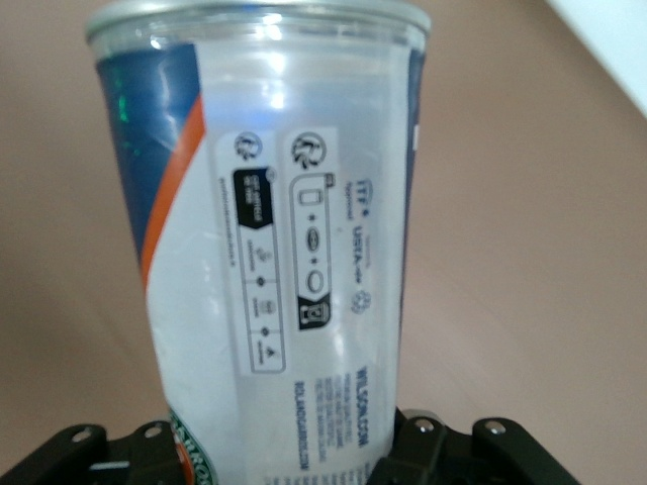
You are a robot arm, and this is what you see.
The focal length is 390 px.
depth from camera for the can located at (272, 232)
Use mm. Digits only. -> 77
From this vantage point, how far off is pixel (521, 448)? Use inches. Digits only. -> 3.7
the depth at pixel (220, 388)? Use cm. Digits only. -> 8.6
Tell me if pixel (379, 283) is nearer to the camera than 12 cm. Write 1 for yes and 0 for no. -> 1
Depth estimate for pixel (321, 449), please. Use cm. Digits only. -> 8.8
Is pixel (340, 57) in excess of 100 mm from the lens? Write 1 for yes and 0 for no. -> 0
